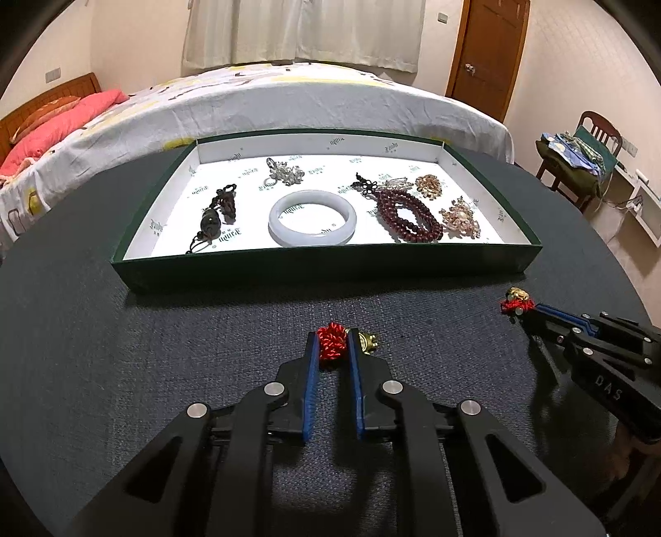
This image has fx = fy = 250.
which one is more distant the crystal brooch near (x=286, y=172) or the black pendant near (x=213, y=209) The crystal brooch
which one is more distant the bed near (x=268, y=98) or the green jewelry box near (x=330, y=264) The bed
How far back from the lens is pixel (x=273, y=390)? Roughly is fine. 8cm
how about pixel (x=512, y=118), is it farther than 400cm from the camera No
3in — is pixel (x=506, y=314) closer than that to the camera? No
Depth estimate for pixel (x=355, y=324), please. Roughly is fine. 14cm
